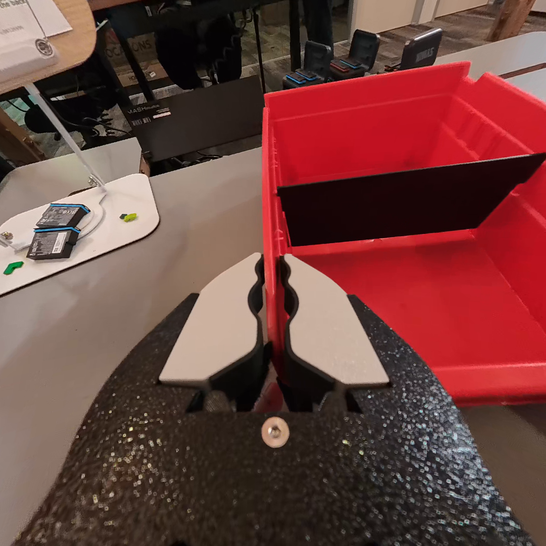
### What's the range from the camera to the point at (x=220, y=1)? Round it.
1.10m

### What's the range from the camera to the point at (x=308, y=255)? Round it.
0.24m

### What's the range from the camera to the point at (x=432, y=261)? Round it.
0.22m

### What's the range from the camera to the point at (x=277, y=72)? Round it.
2.77m

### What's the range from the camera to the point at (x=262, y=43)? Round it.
3.56m

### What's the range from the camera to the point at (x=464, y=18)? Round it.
3.02m

